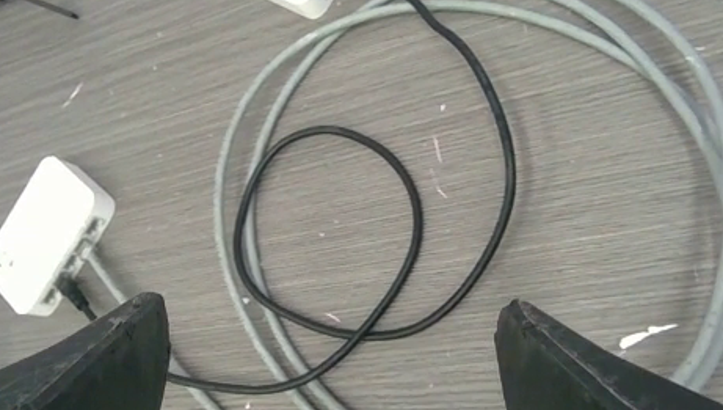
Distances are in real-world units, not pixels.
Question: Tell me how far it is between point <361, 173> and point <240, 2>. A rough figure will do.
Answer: Approximately 0.16 m

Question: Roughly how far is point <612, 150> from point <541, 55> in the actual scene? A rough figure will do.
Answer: Approximately 0.07 m

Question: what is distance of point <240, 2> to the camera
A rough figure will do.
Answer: Approximately 0.47 m

